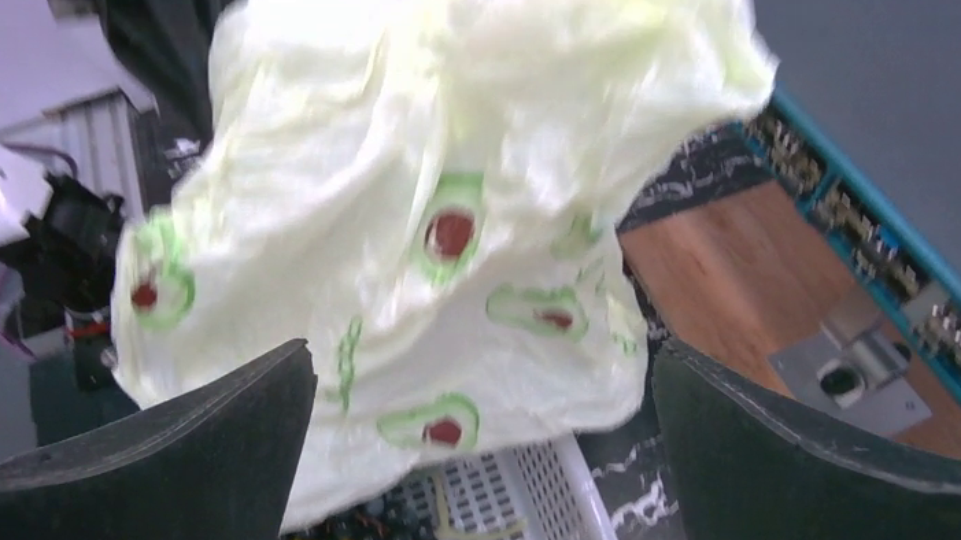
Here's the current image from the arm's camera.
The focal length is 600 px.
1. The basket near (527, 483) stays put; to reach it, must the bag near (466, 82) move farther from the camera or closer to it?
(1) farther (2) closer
1
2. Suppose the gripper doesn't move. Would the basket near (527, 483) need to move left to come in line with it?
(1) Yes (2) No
1
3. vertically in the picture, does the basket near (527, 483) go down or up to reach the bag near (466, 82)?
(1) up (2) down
1
